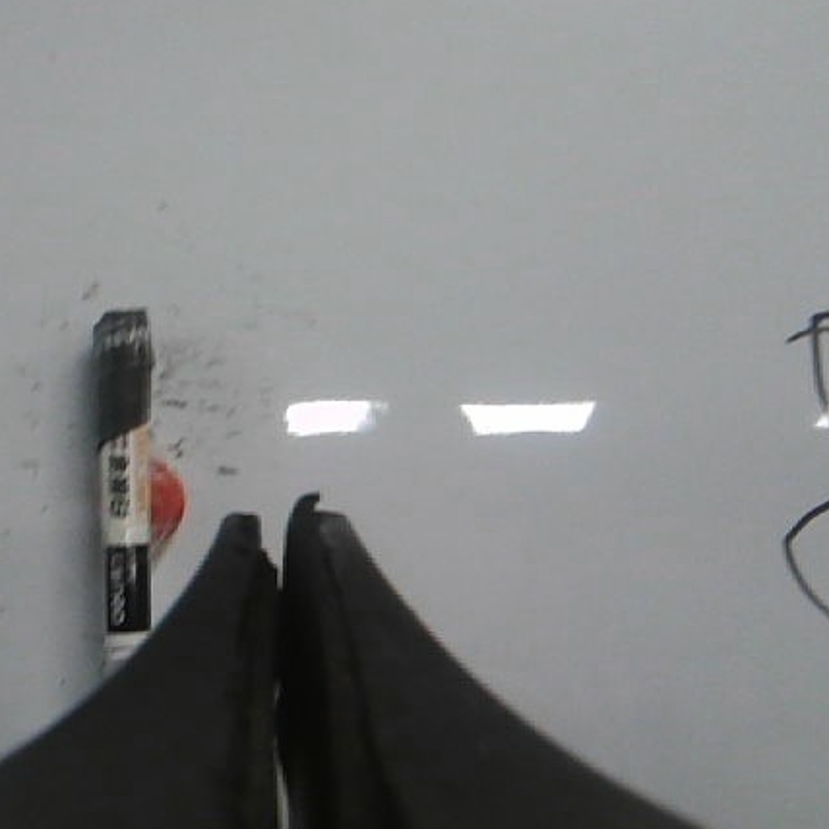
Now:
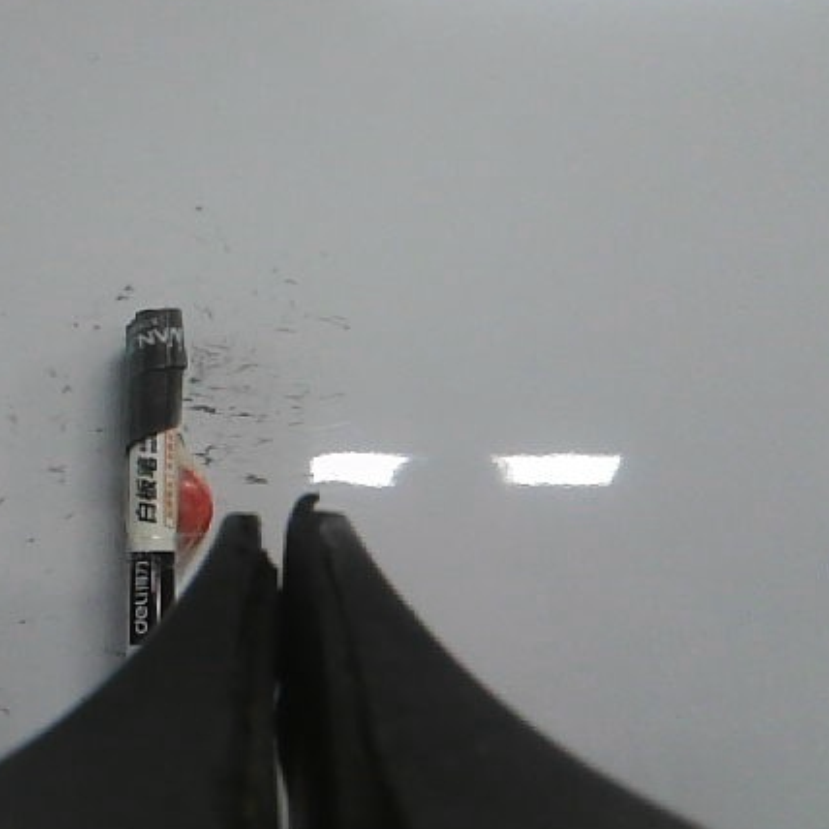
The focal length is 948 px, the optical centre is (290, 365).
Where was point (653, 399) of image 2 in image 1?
[612, 387]
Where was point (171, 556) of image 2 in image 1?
[146, 548]
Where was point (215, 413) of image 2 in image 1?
[186, 407]
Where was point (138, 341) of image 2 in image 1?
[106, 343]
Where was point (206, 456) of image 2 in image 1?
[177, 448]
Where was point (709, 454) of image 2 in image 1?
[666, 439]
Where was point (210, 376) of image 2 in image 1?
[179, 371]
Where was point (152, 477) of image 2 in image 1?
[124, 473]
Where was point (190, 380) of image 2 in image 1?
[159, 376]
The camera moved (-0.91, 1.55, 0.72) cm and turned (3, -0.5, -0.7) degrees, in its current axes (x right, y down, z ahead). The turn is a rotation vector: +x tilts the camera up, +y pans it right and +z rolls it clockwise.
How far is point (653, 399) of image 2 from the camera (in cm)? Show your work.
In image 1: (612, 387)
Lens distortion: small
Corrected for the turn = (612, 387) rotated by (-3, 0.5, 0.7) degrees = (622, 441)
Shift in y = 441 - 399 = 42 px
Pixels from centre = 441 - 365 = 76 px
Depth = (focal length * move down - pixels from centre * move ahead) / shift = (948 * 1.55 - 76 * 0.72) / 42 = (1469.4 - 54.72) / 42 = 1414.68 / 42 = 33.7 cm
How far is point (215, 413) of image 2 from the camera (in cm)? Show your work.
In image 1: (186, 407)
Lens distortion: small
Corrected for the turn = (186, 407) rotated by (-3, 0.5, 0.7) degrees = (193, 456)
Shift in y = 456 - 413 = 43 px
Pixels from centre = 456 - 365 = 91 px
Depth = (focal length * move down - pixels from centre * move ahead) / shift = (948 * 1.55 - 91 * 0.72) / 43 = (1469.4 - 65.52) / 43 = 1403.88 / 43 = 32.6 cm
